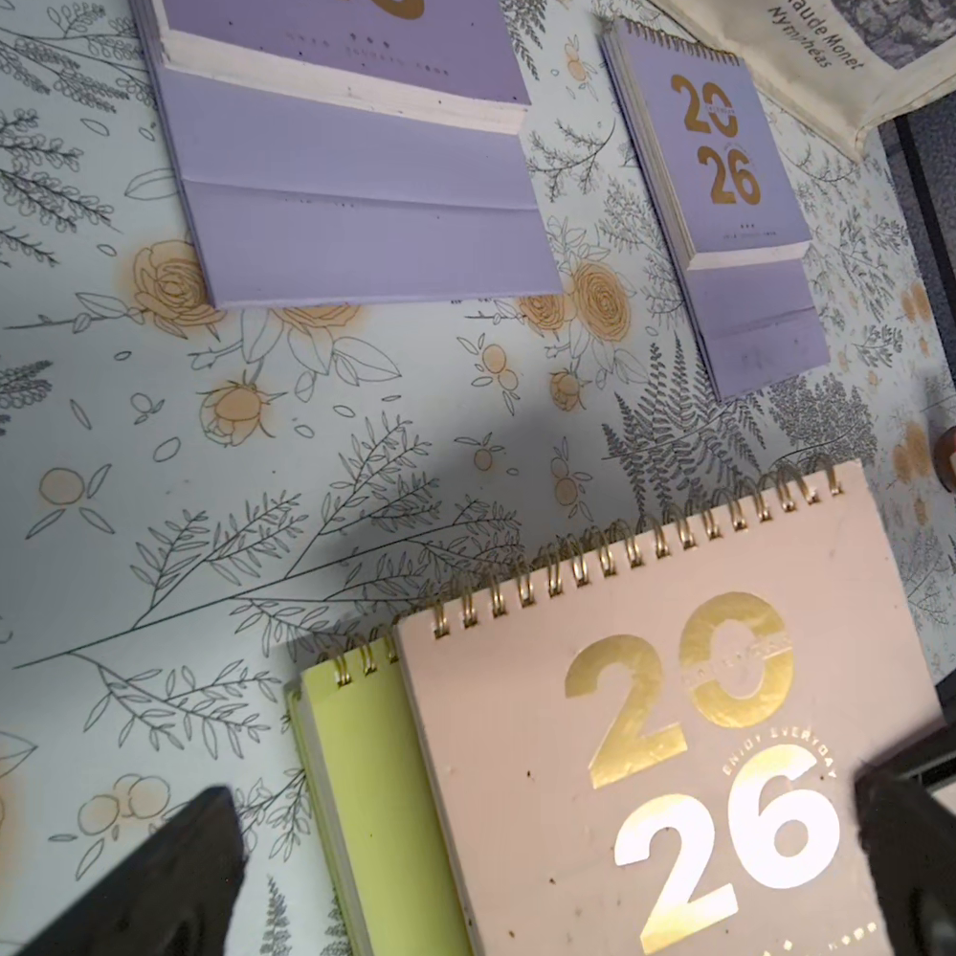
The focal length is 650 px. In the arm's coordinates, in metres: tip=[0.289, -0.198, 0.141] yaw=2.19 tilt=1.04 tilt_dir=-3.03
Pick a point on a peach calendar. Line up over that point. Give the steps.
Peach calendar: pixel (667, 770)
Spot straight below the gripper: (272, 770)
Offset right in the picture ≈ 0.083 m
Offset up in the picture ≈ 0.000 m
Picture right, in the arm's axes = (cos(yaw), sin(yaw)) = (cos(2.19), sin(2.19)) = (-0.580, 0.814)
Picture up, in the arm's axes = (-sin(yaw), cos(yaw)) = (-0.814, -0.580)
Move = offset right × picture right + offset up × picture up = 0.083 × (-0.580, 0.814) + 0.000 × (-0.814, -0.580) = (-0.048, 0.068) m
Target = tip + move = (0.289, -0.198) + (-0.048, 0.068) = (0.241, -0.130) m
Length of the move = √((-0.048)² + 0.068²) = 0.083 m
Lined up to begin with (within 0.02 m)? 0.083 ≥ 0.02, so no
